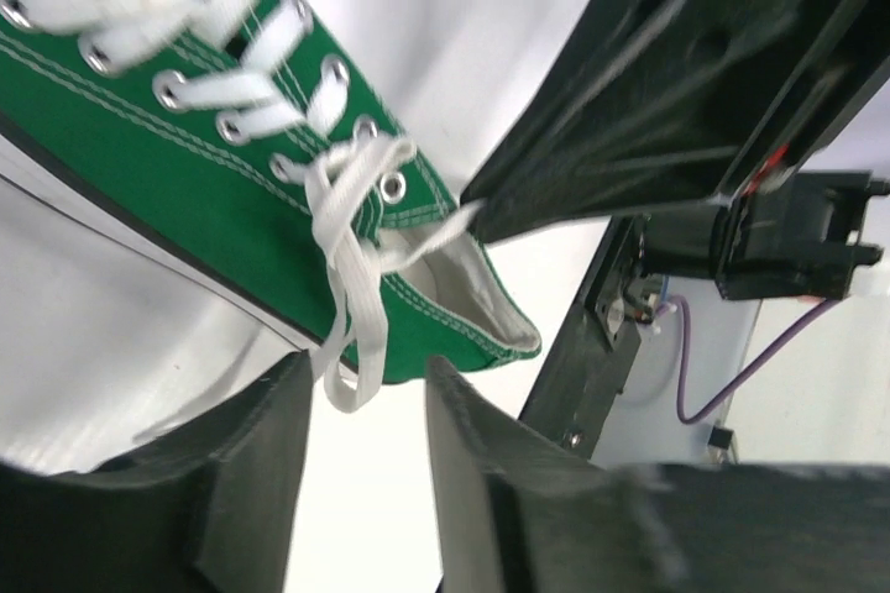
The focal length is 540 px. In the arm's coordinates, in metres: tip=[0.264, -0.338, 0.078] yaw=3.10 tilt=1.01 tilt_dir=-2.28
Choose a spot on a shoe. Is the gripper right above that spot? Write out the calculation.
Shoe: pixel (181, 116)
Spot straight below the gripper: (241, 324)
Error right in the image ≈ -0.033 m
Error up in the image ≈ 0.067 m
Image right, in the arm's axes = (cos(yaw), sin(yaw)) = (cos(3.10), sin(3.10)) = (-0.999, 0.042)
Image up, in the arm's axes = (-sin(yaw), cos(yaw)) = (-0.042, -0.999)
Move = error right × image right + error up × image up = -0.033 × (-0.999, 0.042) + 0.067 × (-0.042, -0.999) = (0.030, -0.068) m
Target = tip + move = (0.264, -0.338) + (0.030, -0.068) = (0.294, -0.406) m
Length of the move = √(0.030² + (-0.068)²) = 0.074 m
Lined up (within 0.02 m)? 0.074 ≥ 0.02, so no
